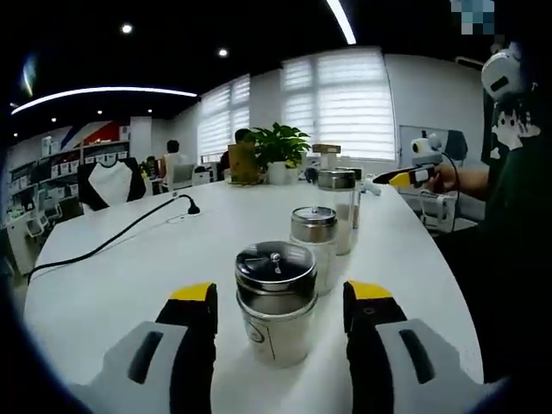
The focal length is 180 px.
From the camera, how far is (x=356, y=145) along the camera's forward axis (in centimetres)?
224.6

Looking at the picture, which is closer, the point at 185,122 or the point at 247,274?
the point at 247,274

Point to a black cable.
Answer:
[119, 234]

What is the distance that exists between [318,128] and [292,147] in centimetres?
172.7

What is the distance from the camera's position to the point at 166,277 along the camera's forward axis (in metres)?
0.190

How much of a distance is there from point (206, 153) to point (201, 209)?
378.2cm

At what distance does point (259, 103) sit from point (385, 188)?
8.930 ft

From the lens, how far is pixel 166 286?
17.2cm

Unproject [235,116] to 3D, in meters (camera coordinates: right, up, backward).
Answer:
(-0.904, 1.733, -3.168)

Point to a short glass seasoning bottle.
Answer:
(276, 304)

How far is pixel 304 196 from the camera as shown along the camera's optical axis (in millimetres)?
693

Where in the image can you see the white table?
(128, 275)

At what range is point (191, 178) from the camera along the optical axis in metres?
2.560

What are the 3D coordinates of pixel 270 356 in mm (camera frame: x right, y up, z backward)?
(-8, -102, -90)

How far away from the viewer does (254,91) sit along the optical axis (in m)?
2.762

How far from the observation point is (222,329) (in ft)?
0.409

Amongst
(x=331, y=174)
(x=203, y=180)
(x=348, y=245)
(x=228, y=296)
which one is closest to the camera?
(x=228, y=296)

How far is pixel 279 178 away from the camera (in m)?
1.008

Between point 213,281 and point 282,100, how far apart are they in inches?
117.09

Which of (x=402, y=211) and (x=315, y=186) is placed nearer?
(x=402, y=211)
